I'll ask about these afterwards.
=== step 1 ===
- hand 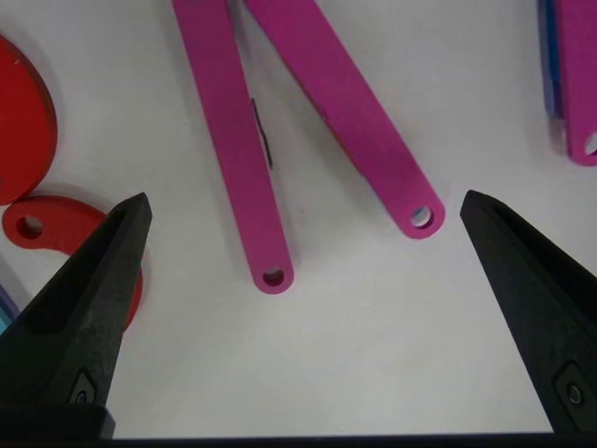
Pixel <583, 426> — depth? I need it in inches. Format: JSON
{"answer_in": 3.0}
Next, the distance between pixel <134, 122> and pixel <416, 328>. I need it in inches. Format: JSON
{"answer_in": 6.1}
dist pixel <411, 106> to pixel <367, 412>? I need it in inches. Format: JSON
{"answer_in": 5.9}
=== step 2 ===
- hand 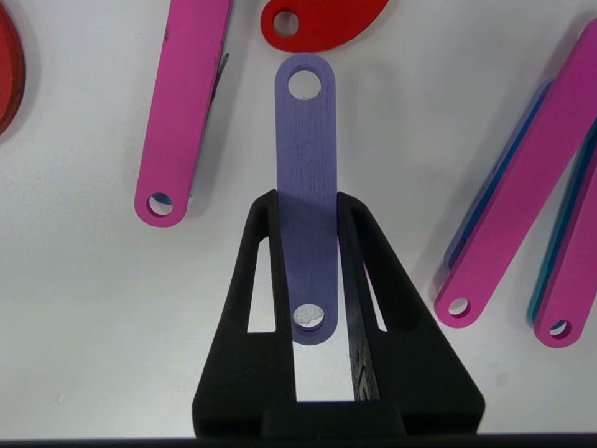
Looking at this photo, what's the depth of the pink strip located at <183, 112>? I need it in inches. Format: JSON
{"answer_in": 5.6}
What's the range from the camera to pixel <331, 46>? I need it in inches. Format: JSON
{"answer_in": 5.7}
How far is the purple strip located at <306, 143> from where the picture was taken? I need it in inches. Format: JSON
{"answer_in": 4.7}
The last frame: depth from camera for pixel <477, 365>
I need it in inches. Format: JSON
{"answer_in": 7.6}
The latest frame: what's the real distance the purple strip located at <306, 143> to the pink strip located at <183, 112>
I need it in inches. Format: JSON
{"answer_in": 2.1}
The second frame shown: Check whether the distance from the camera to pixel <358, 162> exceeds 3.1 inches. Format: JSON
{"answer": true}
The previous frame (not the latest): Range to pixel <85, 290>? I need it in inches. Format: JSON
{"answer_in": 3.2}
